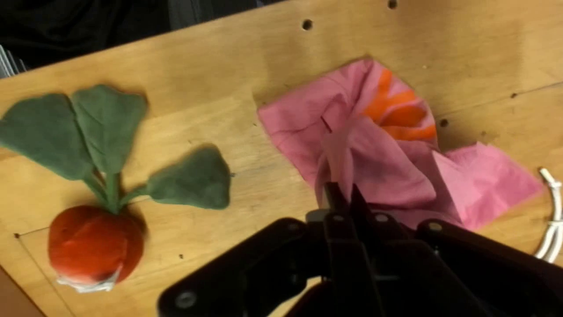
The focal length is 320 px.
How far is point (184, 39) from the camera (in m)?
0.286
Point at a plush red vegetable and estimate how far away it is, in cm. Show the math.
Pixel: (94, 244)
Edge pixels: (96, 207), (96, 284)
Span in pixels = 284 - 207 = 77 px
Actual span ≈ 6.8 cm
Depth = focal length · actual span / span in pixels = 320 · 6.8 / 77 = 28.3 cm
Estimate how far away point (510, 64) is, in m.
0.327
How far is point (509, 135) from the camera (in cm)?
35.5
